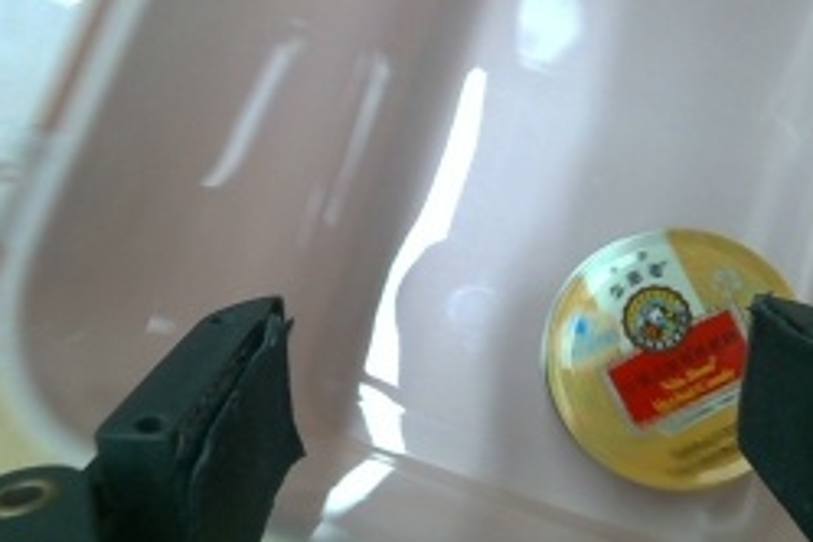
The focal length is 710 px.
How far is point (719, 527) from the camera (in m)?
0.211
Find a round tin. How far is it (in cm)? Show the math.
Location: (648, 315)
Opposite edges: (629, 478), (685, 229)
Size in the image = sqrt((685 - 629)^2 + (478 - 229)^2) = 255 px
True size ≈ 7.5 cm
Distance = focal length * true size / size in the image = 710 * 7.5 / 255 = 20.9 cm
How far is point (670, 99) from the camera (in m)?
0.236
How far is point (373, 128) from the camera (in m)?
0.247
